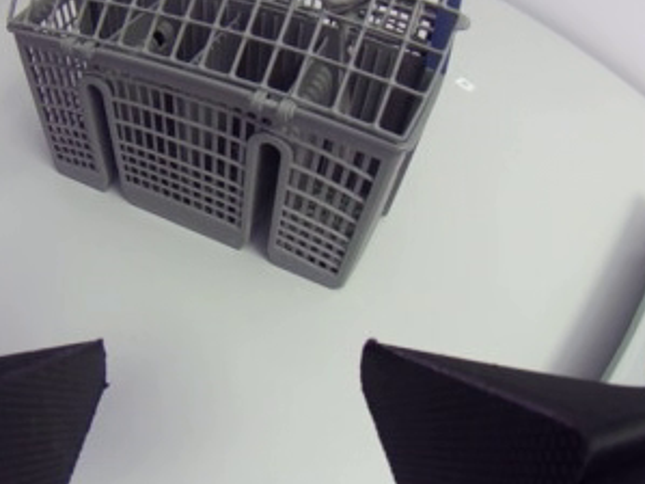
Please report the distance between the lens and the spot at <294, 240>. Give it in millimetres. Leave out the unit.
264
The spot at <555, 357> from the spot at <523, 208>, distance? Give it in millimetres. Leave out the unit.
121
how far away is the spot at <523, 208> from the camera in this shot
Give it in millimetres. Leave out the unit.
356
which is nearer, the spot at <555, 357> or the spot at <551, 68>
spot at <555, 357>
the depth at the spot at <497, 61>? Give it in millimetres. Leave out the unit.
484
